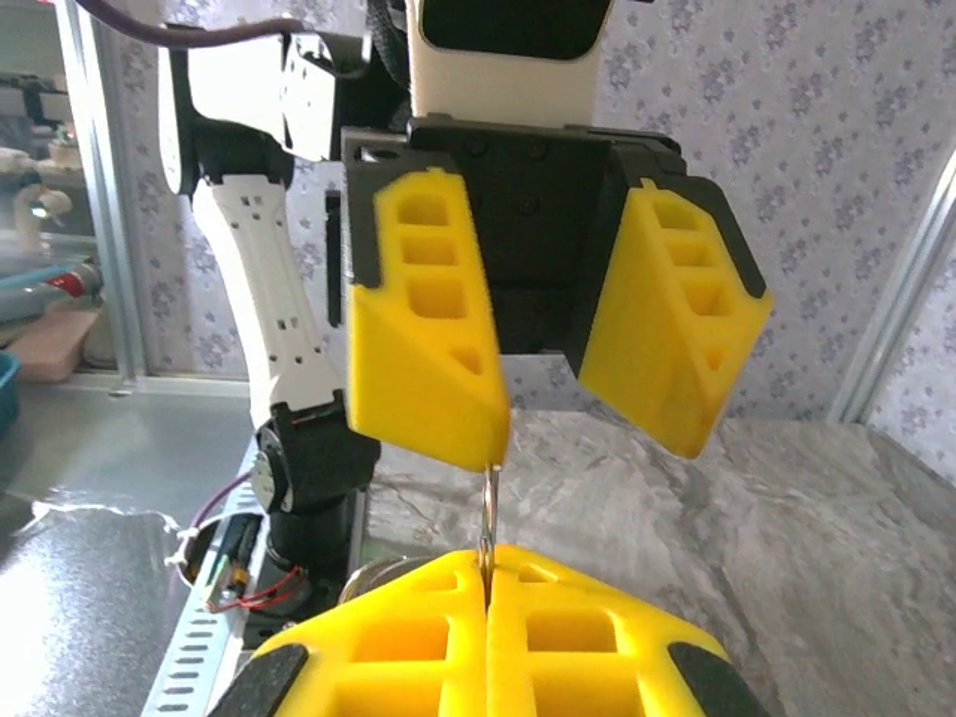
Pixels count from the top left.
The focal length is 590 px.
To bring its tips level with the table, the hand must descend 13 inches.
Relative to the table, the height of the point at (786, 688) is 0 inches.
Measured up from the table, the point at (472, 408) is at 13 inches.
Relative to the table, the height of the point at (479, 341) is 14 inches.
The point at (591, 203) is 14 inches above the table.
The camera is 15 inches above the table.
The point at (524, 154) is 15 inches above the table.
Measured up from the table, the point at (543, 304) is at 13 inches.
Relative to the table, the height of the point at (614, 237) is 14 inches.
